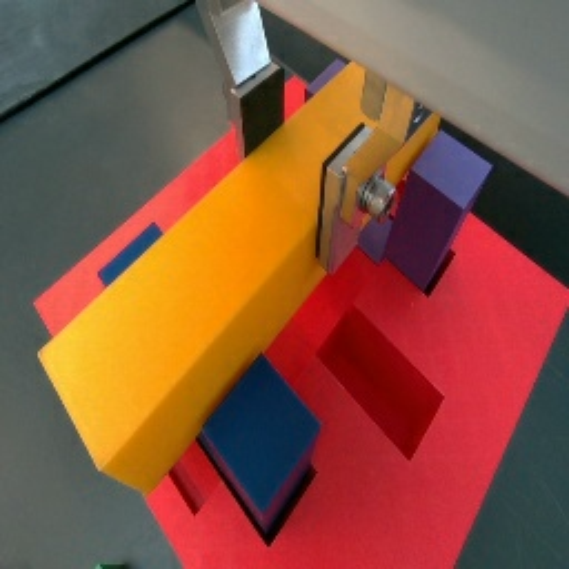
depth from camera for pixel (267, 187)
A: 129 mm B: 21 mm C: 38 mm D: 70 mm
A: 129 mm

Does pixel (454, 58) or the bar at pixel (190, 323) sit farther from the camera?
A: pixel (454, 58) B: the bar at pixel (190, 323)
B: the bar at pixel (190, 323)

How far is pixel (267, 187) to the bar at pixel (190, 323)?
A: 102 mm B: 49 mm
B: 49 mm

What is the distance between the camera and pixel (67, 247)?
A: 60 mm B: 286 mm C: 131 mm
B: 286 mm

